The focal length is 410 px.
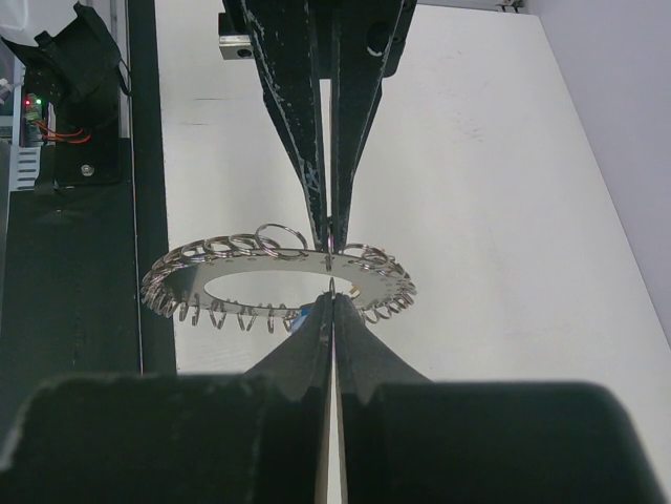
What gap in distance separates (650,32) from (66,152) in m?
0.824

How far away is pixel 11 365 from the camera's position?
403 millimetres

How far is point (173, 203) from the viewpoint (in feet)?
1.645

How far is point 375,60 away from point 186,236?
40.8cm

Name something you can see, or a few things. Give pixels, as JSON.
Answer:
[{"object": "keyring", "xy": [369, 287]}]

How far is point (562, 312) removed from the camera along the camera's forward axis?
592mm

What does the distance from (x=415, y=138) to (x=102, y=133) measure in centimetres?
43.0

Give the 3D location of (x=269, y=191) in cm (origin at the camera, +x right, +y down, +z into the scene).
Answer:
(-8.8, -8.7, 53.7)

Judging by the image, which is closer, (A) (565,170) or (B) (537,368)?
(B) (537,368)

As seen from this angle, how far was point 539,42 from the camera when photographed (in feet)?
2.531

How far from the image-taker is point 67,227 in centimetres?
45.8

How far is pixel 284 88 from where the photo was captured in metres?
0.139

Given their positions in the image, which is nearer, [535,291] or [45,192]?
[45,192]

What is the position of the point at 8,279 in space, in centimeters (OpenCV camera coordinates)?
(-34.6, 2.3, 42.7)

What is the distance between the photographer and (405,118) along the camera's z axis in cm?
63.4

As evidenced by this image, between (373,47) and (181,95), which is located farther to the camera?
(181,95)

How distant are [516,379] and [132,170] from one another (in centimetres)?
56.2

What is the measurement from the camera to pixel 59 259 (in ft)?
1.461
